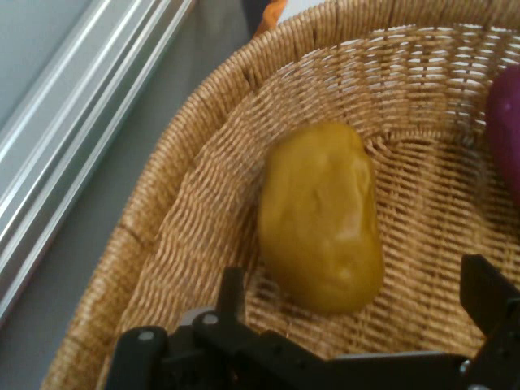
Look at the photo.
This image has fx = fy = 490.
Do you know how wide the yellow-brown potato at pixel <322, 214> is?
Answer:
Around 5.3 centimetres.
